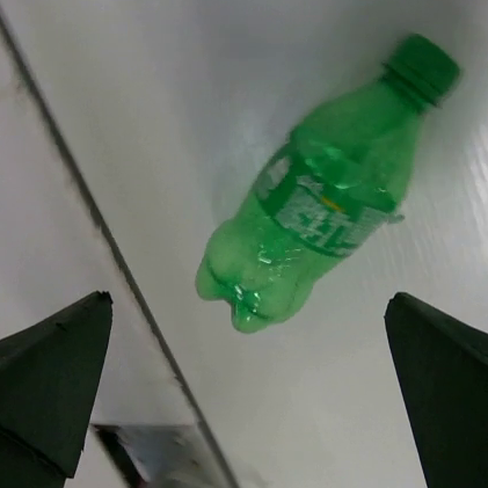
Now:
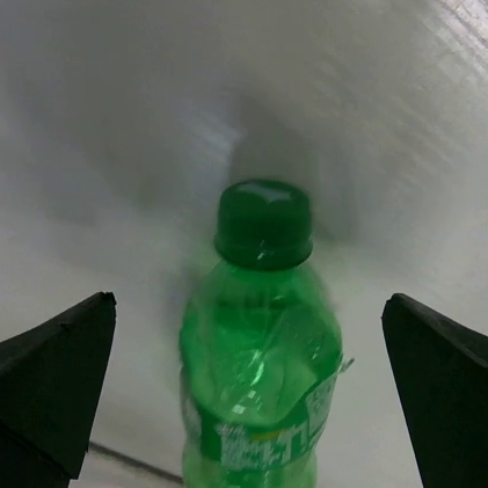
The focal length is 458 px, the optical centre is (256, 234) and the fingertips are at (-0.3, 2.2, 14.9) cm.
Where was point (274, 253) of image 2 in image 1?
[424, 78]
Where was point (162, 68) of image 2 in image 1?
out of view
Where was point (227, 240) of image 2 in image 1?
[398, 56]
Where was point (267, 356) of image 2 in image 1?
[370, 149]
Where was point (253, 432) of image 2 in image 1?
[325, 194]
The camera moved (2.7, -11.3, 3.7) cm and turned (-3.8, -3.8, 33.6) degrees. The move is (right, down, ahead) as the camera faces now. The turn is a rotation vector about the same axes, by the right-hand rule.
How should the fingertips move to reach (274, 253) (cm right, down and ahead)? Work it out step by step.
Same point in image 1: (424, 78)
Lens distortion: small
Corrected for the turn = (424, 78) rotated by (3.8, 3.8, -33.6) degrees = (333, -39)
Shift in y = -39 - 253 = -292 px
Pixels from centre = -39 - 234 = -273 px
Depth = (focal length * move down - pixels from centre * move ahead) / shift = (458 * (-11.3) - (-273) * 3.7) / (-292) = (-5175.4 - (-1010.1)) / (-292) = -4165.3 / (-292) = 14.3 cm
Right of the camera = (x - centre x) * depth / focal length = (274 - 256) * 14.3 / 458 = 0.6 cm
Down from the camera = (y - centre y) * depth / focal length = (253 - 234) * 14.3 / 458 = 0.6 cm
Offset = (right, down, depth) - fingertips = (0.6, 0.6, 14.3) - (-0.3, 2.2, 14.9) = (0.9, -1.6, -0.6) cm
Between the fingers? maybe
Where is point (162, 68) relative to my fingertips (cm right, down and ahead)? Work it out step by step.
Same point in image 1: out of view, so can't triangulate
Depth by eye ~ 13.4 cm
Right of the camera = (x - centre x) * depth / focal length = (162 - 256) * 13.4 / 458 = -2.8 cm
Down from the camera = (y - centre y) * depth / focal length = (68 - 234) * 13.4 / 458 = -4.9 cm
Offset = (right, down, depth) - fingertips = (-2.8, -4.9, 13.4) - (-0.3, 2.2, 14.9) = (-2.5, -7.1, -1.5) cm
Between the fingers? no
